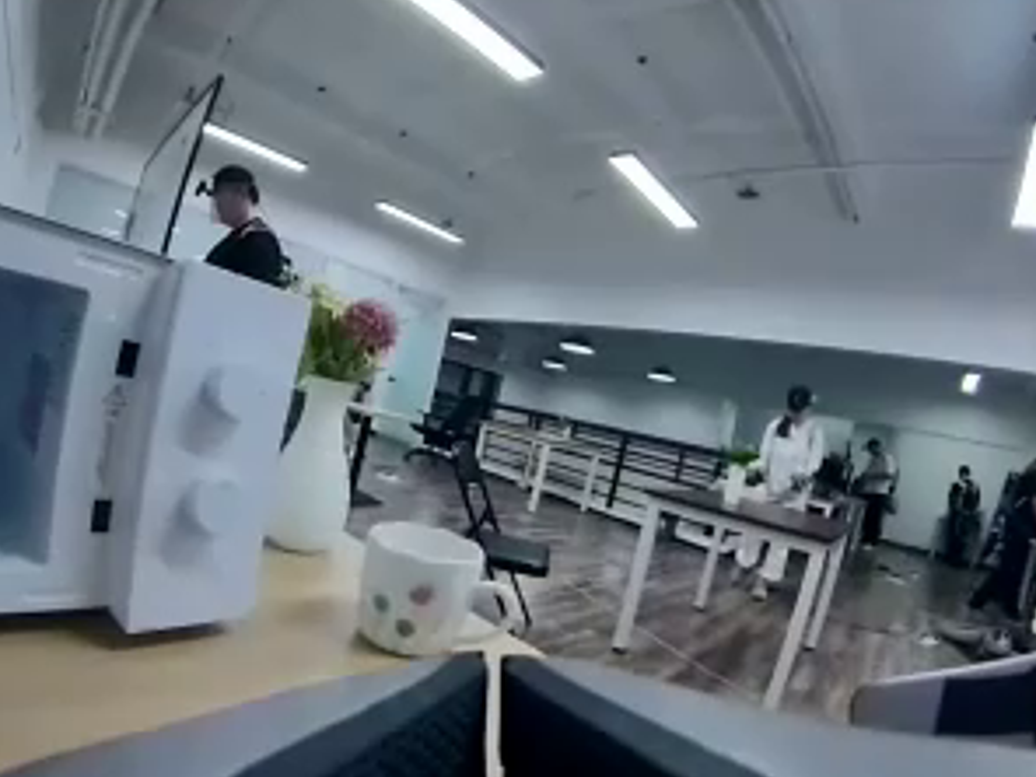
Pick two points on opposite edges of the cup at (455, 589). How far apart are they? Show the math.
True size ≈ 12.1 cm
Edges: (362, 589), (509, 589)
Apparent size = 509 − 362 = 147 px
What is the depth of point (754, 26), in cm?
253.0
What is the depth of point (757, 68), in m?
3.08
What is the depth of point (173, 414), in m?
0.30
